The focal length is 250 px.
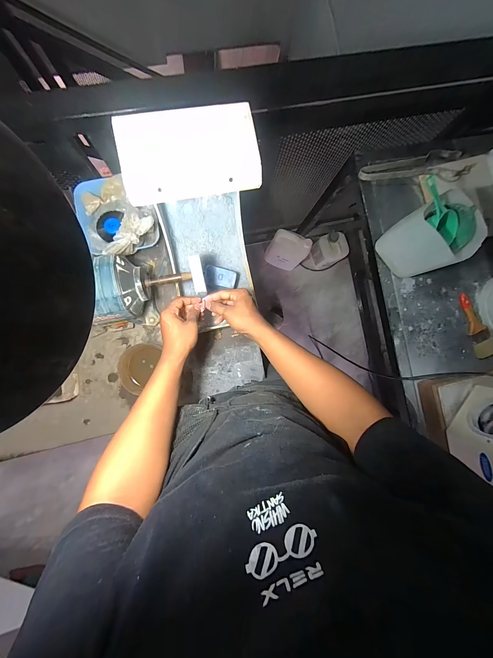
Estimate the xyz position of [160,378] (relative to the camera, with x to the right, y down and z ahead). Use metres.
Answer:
(-0.151, 0.086, 0.437)

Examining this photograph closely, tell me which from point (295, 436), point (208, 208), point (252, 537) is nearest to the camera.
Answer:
point (252, 537)

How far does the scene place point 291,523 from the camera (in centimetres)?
23.4

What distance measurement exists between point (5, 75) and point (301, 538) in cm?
267.4

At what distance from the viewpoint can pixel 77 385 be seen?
616mm

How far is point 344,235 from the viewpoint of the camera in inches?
49.26

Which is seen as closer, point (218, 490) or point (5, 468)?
point (218, 490)

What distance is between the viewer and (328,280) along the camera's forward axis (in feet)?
4.697

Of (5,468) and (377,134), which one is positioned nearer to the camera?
(377,134)

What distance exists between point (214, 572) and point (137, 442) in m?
0.218

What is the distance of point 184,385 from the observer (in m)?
0.643

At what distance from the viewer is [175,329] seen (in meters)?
0.474

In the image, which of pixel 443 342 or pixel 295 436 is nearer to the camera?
pixel 295 436

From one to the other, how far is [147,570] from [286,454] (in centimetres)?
17.3

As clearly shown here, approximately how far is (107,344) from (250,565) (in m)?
0.577

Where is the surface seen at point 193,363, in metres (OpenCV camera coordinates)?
(-0.138, 0.090, 0.652)

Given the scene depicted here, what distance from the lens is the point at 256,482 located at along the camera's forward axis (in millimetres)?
293

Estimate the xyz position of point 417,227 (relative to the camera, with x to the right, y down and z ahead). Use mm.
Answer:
(398, -237, 581)

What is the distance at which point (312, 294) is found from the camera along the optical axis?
1428mm

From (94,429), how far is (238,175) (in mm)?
658

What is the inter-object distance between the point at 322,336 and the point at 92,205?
1203 millimetres

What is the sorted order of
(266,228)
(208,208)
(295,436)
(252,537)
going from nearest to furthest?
(252,537), (295,436), (208,208), (266,228)

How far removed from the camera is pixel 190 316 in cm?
51.0
